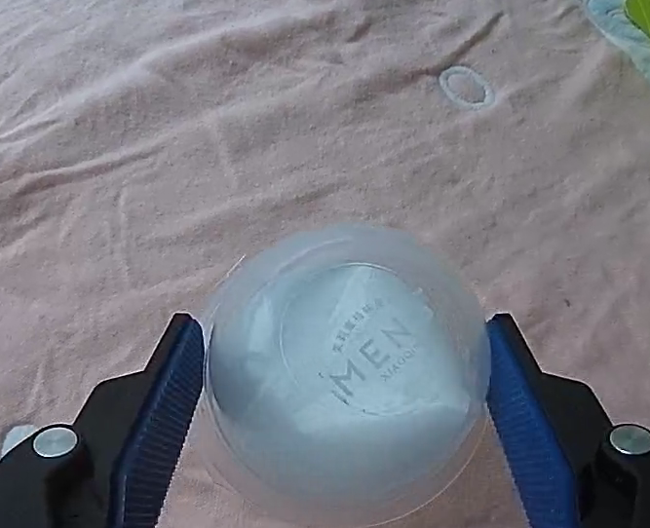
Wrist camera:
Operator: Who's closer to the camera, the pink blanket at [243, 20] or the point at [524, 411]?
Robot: the point at [524, 411]
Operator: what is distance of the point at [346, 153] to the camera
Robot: around 23.5 centimeters
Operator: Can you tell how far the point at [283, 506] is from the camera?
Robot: around 12.4 centimeters
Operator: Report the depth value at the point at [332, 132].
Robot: around 23.9 centimeters
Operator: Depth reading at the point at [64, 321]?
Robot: around 18.9 centimeters
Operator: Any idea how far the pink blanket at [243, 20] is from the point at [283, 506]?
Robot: around 22.0 centimeters
